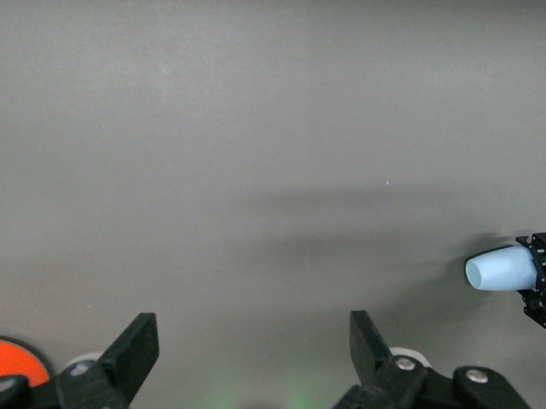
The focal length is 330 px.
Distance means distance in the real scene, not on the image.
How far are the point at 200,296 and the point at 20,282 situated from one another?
0.292 meters

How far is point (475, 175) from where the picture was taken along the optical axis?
1.838 feet

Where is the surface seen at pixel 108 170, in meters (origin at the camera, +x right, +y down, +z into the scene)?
(-0.255, -0.057, 0.503)

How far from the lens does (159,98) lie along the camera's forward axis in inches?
18.94

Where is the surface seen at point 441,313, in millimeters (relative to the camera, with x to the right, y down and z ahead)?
(317, 203, 628)

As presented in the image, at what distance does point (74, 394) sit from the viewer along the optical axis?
92mm

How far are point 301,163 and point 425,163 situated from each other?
0.682 feet

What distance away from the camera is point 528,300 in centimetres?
52.8

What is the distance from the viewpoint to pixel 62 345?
575 mm

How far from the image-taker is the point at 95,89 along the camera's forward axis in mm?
470

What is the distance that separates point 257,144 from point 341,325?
367 mm

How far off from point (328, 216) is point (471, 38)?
348 mm

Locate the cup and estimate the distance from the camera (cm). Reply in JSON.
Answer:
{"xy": [501, 269], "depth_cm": 52.7}

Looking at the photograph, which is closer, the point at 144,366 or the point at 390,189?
the point at 144,366

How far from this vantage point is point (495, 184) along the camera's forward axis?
0.568 m

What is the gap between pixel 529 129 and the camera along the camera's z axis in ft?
1.794

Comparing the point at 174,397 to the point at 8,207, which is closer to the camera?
the point at 8,207

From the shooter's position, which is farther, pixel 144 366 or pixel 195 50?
pixel 195 50
